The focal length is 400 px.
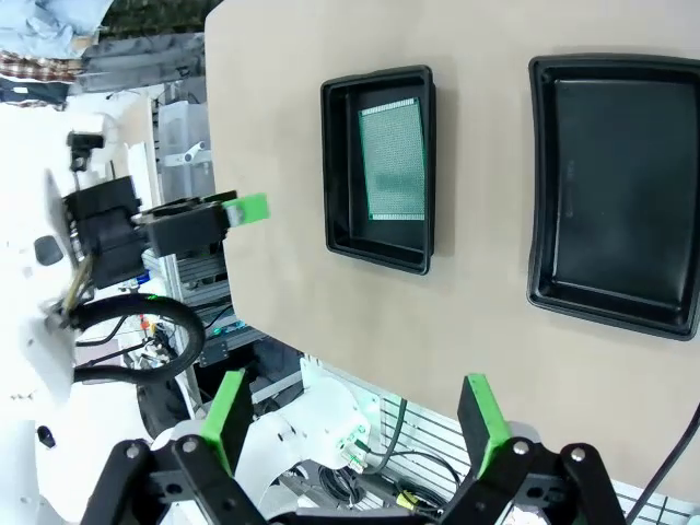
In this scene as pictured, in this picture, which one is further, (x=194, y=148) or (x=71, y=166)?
(x=194, y=148)

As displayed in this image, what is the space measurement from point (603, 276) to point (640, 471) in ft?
0.636

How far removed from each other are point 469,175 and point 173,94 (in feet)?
9.808

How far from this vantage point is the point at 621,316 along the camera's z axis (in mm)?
233

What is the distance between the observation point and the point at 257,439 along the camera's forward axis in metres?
0.639

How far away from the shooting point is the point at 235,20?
522 millimetres

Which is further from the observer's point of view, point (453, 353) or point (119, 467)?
point (453, 353)

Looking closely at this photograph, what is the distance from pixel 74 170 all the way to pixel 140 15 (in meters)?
1.794

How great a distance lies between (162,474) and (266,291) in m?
0.554

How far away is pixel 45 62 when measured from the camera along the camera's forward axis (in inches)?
56.66

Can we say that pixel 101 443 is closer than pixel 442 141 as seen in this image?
No

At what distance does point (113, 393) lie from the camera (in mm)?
2434

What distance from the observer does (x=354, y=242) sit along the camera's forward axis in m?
0.437

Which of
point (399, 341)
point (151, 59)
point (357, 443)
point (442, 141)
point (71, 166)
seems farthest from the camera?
point (151, 59)

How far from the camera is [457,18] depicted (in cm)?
28.9

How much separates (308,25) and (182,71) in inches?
93.67

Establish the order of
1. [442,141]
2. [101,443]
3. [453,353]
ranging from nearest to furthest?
[442,141] < [453,353] < [101,443]

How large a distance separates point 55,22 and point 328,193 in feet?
5.804

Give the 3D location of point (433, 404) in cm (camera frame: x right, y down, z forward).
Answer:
(9.6, 15.2, 42.6)

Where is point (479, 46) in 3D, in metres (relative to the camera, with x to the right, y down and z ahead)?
(0.111, -0.194, 0.285)

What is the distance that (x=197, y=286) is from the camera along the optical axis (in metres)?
2.489

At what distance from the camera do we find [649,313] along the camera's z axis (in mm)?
224

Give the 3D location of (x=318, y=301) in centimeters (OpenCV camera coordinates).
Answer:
(-4.2, 4.0, 53.6)
